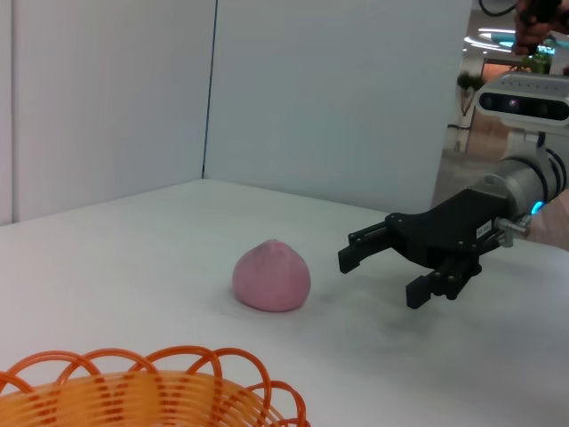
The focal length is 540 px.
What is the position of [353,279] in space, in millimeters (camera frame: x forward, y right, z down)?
(506, 70, 60)

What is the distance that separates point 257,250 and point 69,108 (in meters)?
0.312

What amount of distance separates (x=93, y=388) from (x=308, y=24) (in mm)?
657

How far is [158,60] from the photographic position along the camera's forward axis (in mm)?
723

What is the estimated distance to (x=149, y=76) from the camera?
2.343ft

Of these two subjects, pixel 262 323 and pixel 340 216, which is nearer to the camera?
pixel 262 323

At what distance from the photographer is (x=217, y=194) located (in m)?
0.791

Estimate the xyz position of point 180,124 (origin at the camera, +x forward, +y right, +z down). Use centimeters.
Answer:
(79.7, -14.3, -13.4)

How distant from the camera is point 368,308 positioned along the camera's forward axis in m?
0.446

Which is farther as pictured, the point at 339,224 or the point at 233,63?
the point at 233,63

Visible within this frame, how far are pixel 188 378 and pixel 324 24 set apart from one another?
2.083 feet

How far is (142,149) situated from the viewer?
2.389ft

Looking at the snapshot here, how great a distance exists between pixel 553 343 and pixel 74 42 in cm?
54.4

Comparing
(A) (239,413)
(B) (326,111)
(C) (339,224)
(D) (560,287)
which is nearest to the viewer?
(A) (239,413)

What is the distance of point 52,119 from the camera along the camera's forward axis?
22.96 inches

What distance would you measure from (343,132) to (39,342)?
0.563 meters

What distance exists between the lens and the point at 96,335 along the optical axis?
0.357m

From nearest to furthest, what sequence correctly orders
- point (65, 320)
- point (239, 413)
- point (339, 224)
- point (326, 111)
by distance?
1. point (239, 413)
2. point (65, 320)
3. point (339, 224)
4. point (326, 111)

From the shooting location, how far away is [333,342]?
38.2cm

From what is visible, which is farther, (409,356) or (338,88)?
(338,88)

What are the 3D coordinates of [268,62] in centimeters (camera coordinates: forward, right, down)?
(81.9, -1.4, -23.1)

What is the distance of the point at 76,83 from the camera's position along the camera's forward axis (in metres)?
0.605

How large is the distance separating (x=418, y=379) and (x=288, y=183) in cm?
52.9
